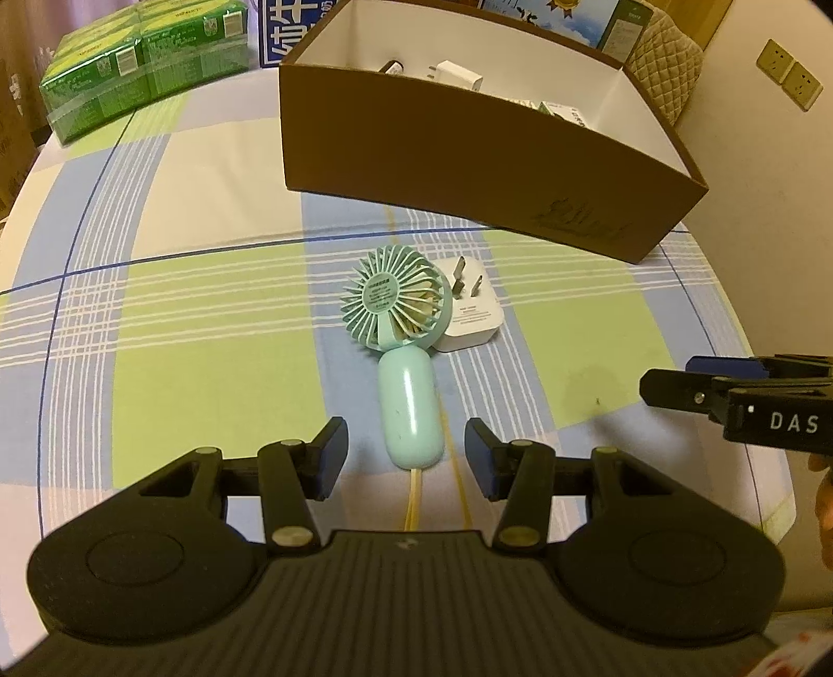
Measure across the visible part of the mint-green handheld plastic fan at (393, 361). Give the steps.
Real size ≈ 11.9 cm
Opposite edges: (388, 453), (400, 245)
Size in pixels = √((400 − 388)² + (453 − 245)²) = 208 px
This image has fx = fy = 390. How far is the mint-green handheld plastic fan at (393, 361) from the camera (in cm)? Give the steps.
Distance = focal length × real size / size in pixels = 390 × 11.9 / 208 = 22.3 cm
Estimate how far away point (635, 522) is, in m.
0.058
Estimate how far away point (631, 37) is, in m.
0.359
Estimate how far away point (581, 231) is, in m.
0.308
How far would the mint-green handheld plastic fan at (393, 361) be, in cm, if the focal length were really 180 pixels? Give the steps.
Distance = focal length × real size / size in pixels = 180 × 11.9 / 208 = 10.3 cm
